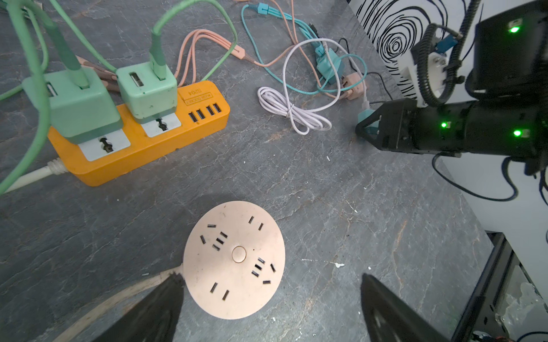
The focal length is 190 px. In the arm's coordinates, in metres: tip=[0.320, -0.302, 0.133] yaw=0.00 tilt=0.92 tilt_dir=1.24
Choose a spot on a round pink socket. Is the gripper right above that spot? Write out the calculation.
Round pink socket: at (234, 260)
Spot straight below the gripper: (228, 272)
Offset right in the picture ≈ 0.005 m
Offset up in the picture ≈ 0.009 m
Picture right, in the arm's axes = (cos(yaw), sin(yaw)) = (cos(0.00), sin(0.00)) = (1.000, 0.000)
Picture up, in the arm's axes = (-sin(yaw), cos(yaw)) = (0.000, 1.000)
Move = offset right × picture right + offset up × picture up = 0.005 × (1.000, 0.000) + 0.009 × (0.000, 1.000) = (0.005, 0.009) m
New position = tip + move = (0.320, -0.302) + (0.005, 0.009) = (0.325, -0.293) m
Distance to move = √(0.005² + 0.009²) = 0.010 m
Lined up (within 0.02 m)? 0.010 < 0.02, so yes
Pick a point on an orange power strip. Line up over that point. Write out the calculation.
Orange power strip: at (142, 148)
Spot straight below the gripper: (228, 272)
Offset right in the picture ≈ -0.090 m
Offset up in the picture ≈ 0.102 m
Picture right, in the arm's axes = (cos(yaw), sin(yaw)) = (cos(0.00), sin(0.00)) = (1.000, 0.000)
Picture up, in the arm's axes = (-sin(yaw), cos(yaw)) = (0.000, 1.000)
Move = offset right × picture right + offset up × picture up = -0.090 × (1.000, 0.000) + 0.102 × (0.000, 1.000) = (-0.090, 0.102) m
New position = tip + move = (0.320, -0.302) + (-0.090, 0.102) = (0.230, -0.200) m
Distance to move = √((-0.090)² + 0.102²) = 0.136 m
Already lined up (within 0.02 m)? 0.136 ≥ 0.02, so no
